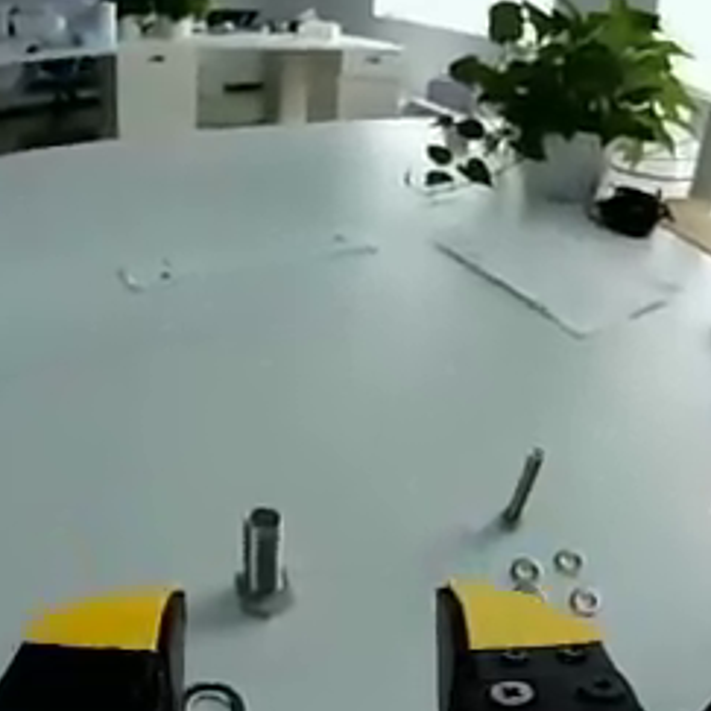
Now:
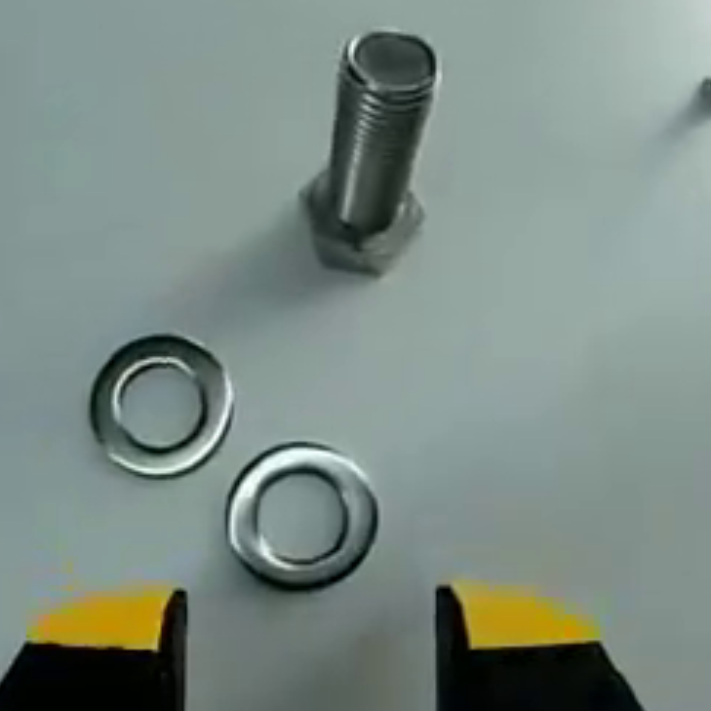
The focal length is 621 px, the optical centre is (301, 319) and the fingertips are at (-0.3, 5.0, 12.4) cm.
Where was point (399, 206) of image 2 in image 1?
[277, 583]
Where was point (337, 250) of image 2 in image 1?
[248, 604]
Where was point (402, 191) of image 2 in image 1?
[275, 576]
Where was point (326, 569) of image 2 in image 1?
out of view
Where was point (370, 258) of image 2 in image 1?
[264, 609]
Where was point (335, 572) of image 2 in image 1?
out of view
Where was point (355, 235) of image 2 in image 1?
[256, 597]
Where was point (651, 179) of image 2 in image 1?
[445, 573]
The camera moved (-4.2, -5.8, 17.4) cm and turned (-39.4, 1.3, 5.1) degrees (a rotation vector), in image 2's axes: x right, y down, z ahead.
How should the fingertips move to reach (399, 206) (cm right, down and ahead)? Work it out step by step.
Same point in image 1: (277, 583)
Lens distortion: large, but it mostly cancels out here
With the camera's turn undone = (277, 583) rotated by (39.4, -1.3, -5.1) degrees = (267, 139)
Shift in x = 267 - 399 = -132 px
Pixels from centre = 267 - 301 = -34 px
Depth = (focal length * move right - pixels from centre * move ahead) / shift = (621 * (-4.2) - (-34) * 17.4) / (-132) = (-2608.2 - (-591.6)) / (-132) = -2016.6 / (-132) = 15.3 cm
Right of the camera = (x - centre x) * depth / focal length = (399 - 301) * 15.3 / 621 = 2.4 cm
Down from the camera = (y - centre y) * depth / focal length = (206 - 319) * 15.3 / 621 = -2.8 cm
From the fingertips = (right, down, depth) - fingertips = (2.4, -2.8, 15.3) - (-0.3, 5.0, 12.4) = (2.7, -7.8, 2.9) cm
Is that point where the fingertips would close? no
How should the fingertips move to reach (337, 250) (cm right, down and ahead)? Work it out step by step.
Same point in image 1: (248, 604)
Lens distortion: large, but it mostly cancels out here
With the camera's turn undone = (248, 604) rotated by (39.4, -1.3, -5.1) degrees = (242, 160)
Shift in x = 242 - 337 = -95 px
Pixels from centre = 242 - 301 = -59 px
Depth = (focal length * move right - pixels from centre * move ahead) / shift = (621 * (-4.2) - (-59) * 17.4) / (-95) = (-2608.2 - (-1026.6)) / (-95) = -1581.6 / (-95) = 16.6 cm
Right of the camera = (x - centre x) * depth / focal length = (337 - 301) * 16.6 / 621 = 1.0 cm
Down from the camera = (y - centre y) * depth / focal length = (250 - 319) * 16.6 / 621 = -1.8 cm
From the fingertips = (right, down, depth) - fingertips = (1.0, -1.8, 16.6) - (-0.3, 5.0, 12.4) = (1.3, -6.8, 4.2) cm
Is that point where the fingertips would close? no
